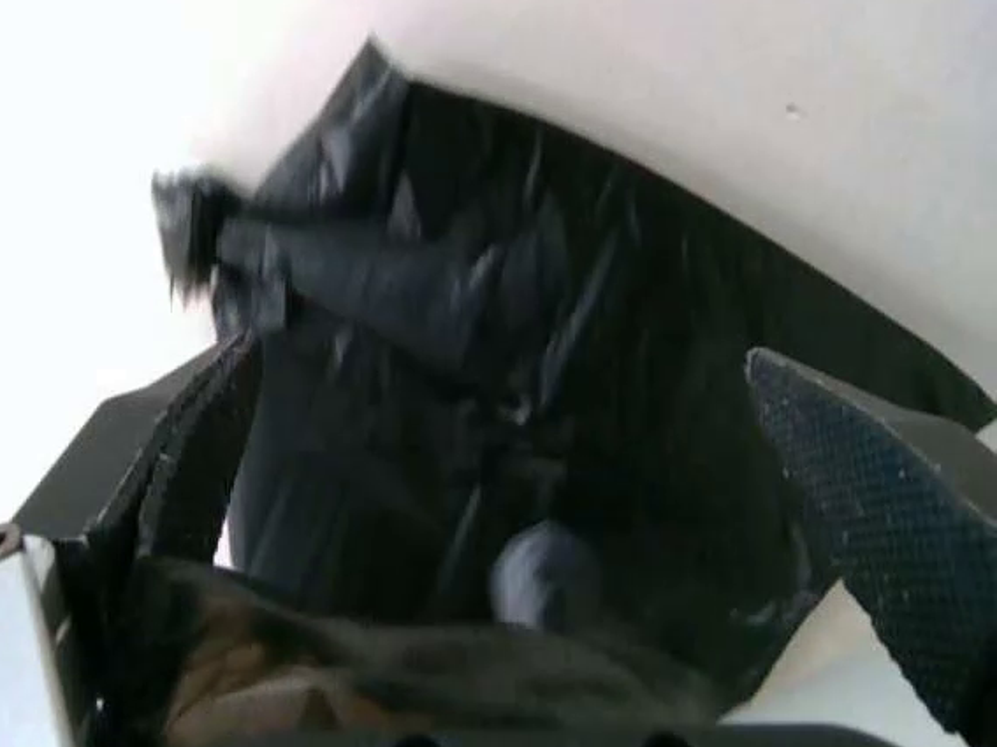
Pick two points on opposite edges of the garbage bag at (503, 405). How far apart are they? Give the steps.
True size ≈ 50.5 cm
Endpoints: (154, 194), (818, 596)
Apparent size = √((818 − 154)² + (596 − 194)²) = 776 px
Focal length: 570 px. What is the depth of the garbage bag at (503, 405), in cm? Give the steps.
Depth = focal length × true size ÷ apparent size = 570 × 50.5 ÷ 776 = 37.1 cm
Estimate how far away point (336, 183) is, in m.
0.372
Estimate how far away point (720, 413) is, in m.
0.340
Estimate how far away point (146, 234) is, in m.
0.488
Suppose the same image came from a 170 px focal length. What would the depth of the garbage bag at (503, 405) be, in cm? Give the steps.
Depth = focal length × true size ÷ apparent size = 170 × 50.5 ÷ 776 = 11.1 cm
